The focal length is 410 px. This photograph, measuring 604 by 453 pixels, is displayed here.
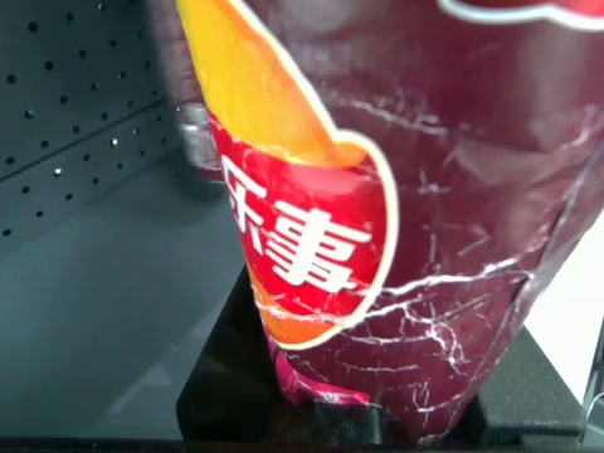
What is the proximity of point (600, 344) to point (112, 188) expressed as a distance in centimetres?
53.9

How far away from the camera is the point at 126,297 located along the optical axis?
29.2cm

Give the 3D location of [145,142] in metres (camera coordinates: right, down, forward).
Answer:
(-0.136, -0.073, 0.366)

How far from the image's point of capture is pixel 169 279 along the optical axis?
30.8 cm

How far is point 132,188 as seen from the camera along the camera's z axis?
1.198ft

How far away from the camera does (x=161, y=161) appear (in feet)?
1.29

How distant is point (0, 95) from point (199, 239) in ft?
0.52

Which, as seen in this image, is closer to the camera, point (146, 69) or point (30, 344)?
point (30, 344)

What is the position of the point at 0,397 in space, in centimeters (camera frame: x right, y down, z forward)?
(-17.0, 9.6, 23.7)

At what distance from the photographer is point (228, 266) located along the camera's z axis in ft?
1.07

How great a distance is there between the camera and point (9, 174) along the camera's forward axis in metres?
0.28

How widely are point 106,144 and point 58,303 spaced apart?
12.9 cm

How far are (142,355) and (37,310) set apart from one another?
0.08 metres

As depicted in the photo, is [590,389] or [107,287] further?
[590,389]

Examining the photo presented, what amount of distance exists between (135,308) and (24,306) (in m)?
0.07

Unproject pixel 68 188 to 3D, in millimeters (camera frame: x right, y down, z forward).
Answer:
(-178, -29, 321)

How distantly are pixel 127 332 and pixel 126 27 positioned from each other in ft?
0.72

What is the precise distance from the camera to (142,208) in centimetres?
35.2

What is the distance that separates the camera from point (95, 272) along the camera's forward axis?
0.30 m

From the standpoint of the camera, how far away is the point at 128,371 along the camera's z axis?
0.844 ft
